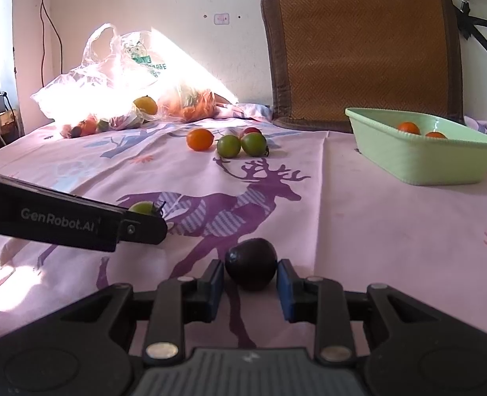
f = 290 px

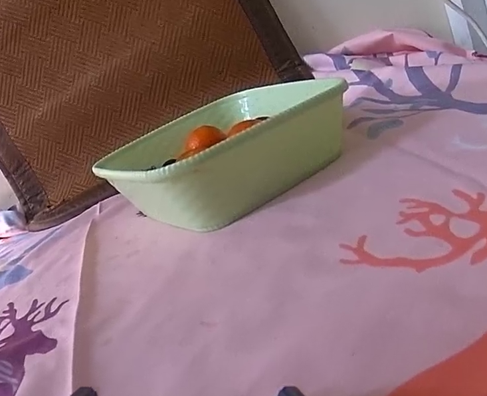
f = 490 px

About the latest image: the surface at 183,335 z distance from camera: 23 cm
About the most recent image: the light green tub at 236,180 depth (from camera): 31 cm
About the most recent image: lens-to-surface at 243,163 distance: 31 cm
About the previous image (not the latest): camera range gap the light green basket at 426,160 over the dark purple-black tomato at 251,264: 10 cm
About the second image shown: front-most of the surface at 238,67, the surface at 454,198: the surface at 454,198
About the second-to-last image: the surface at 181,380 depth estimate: 5 cm
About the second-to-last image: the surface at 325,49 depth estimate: 49 cm
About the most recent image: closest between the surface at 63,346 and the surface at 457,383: the surface at 457,383
